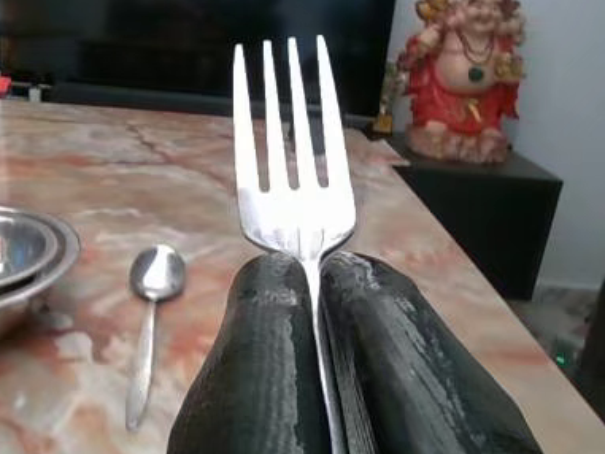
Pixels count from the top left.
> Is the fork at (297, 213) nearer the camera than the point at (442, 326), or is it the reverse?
The point at (442, 326)
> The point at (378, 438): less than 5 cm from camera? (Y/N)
N
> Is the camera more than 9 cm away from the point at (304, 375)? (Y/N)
N
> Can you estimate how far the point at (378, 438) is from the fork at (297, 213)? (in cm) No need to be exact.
6 cm
